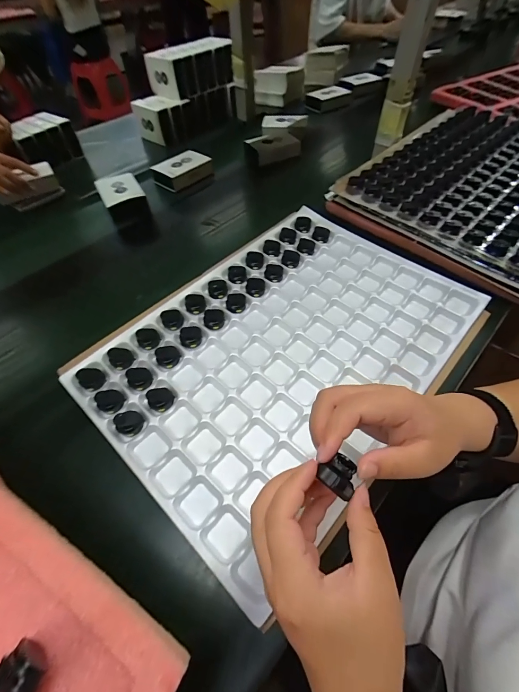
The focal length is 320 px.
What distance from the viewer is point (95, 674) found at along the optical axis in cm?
18.0

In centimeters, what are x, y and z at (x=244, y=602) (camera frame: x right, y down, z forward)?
(-1.3, 22.6, 27.9)

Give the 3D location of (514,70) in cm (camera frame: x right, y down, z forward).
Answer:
(78.3, -84.5, 97.2)

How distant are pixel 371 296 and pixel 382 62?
117.1 cm

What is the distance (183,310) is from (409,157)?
1.757ft

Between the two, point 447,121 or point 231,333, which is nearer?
point 231,333

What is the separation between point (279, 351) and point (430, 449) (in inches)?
9.48

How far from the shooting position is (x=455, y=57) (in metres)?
1.18

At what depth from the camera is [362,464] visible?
0.21m

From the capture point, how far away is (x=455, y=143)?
0.65m

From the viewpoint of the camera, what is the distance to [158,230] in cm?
68.2

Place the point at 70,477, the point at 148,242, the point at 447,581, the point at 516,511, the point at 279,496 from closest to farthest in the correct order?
the point at 279,496
the point at 516,511
the point at 447,581
the point at 70,477
the point at 148,242

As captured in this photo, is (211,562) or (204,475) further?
(204,475)

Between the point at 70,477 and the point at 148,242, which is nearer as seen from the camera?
the point at 70,477

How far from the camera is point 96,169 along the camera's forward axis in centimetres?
85.0

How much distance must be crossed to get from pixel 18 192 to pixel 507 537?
90.7cm

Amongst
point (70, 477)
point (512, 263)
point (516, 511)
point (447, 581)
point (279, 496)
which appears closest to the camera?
point (279, 496)

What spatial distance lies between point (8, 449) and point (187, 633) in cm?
28.0

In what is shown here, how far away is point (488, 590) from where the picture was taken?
23.9cm

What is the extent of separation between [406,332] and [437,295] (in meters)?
0.09

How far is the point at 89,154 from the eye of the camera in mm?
864

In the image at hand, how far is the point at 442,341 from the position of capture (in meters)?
0.45

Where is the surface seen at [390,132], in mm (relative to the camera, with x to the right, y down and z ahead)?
(285, -463, 686)
